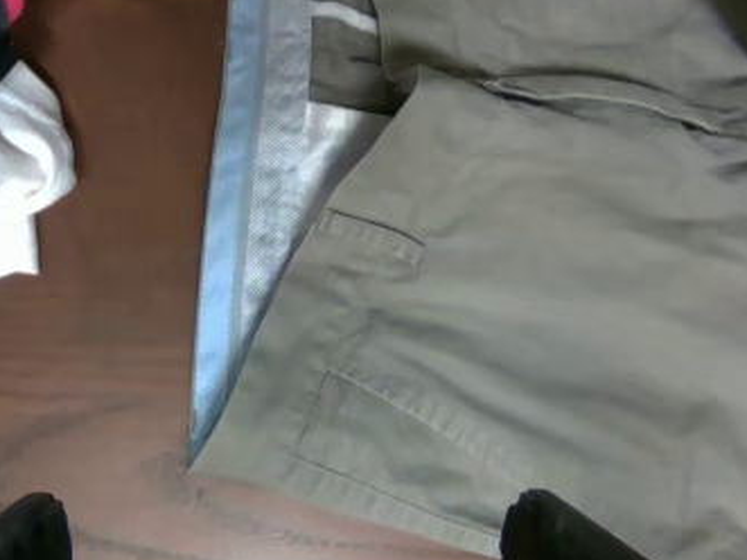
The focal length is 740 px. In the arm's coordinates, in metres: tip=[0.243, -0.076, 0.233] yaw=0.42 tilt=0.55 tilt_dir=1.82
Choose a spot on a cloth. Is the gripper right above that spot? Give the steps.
Cloth: pixel (642, 308)
Spot straight below the gripper: (235, 387)
Offset right in the picture: about 0.199 m
Offset up in the picture: about 0.038 m
Picture right, in the arm's axes = (cos(yaw), sin(yaw)) = (cos(0.42), sin(0.42)) = (0.913, 0.408)
Picture up, in the arm's axes = (-sin(yaw), cos(yaw)) = (-0.408, 0.913)
Move = offset right * picture right + offset up * picture up = 0.199 * (0.913, 0.408) + 0.038 * (-0.408, 0.913) = (0.166, 0.116) m
New position = tip + move = (0.243, -0.076) + (0.166, 0.116) = (0.409, 0.040) m
Length of the move = sqrt(0.166^2 + 0.116^2) = 0.203 m
Lined up (within 0.02 m)? 0.203 >= 0.02, so no
